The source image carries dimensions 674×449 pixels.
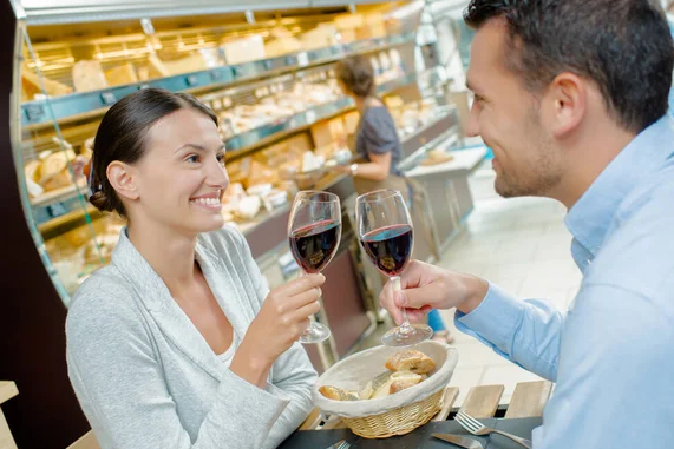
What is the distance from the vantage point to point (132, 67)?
3.62m

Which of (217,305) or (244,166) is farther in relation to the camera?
(244,166)

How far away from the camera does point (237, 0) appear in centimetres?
432

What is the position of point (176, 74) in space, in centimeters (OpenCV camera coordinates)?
(-86, -80, 368)

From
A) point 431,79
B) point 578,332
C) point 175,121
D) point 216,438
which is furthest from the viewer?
point 431,79

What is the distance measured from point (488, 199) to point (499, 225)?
1.18 metres

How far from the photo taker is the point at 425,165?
6.03 meters

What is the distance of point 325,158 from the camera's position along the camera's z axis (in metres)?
5.08

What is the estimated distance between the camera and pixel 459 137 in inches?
293

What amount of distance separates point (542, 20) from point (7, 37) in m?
2.37

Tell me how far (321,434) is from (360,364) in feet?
0.63

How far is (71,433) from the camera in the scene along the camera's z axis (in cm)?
272

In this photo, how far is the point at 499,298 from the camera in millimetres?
1425

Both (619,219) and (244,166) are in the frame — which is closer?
(619,219)

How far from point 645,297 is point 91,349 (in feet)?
3.65

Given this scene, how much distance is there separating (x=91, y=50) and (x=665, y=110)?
328cm

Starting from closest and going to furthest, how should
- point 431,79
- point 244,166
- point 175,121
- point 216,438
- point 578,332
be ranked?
point 578,332, point 216,438, point 175,121, point 244,166, point 431,79

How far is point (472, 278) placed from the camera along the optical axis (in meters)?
1.46

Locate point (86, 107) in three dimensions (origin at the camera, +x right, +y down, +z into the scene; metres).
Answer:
(-1.10, -0.51, 3.02)

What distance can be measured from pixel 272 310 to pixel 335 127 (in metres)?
4.43

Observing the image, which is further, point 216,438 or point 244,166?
point 244,166

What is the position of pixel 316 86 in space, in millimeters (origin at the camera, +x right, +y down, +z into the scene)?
(-155, -1071, 5317)

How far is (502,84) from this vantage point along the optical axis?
107cm
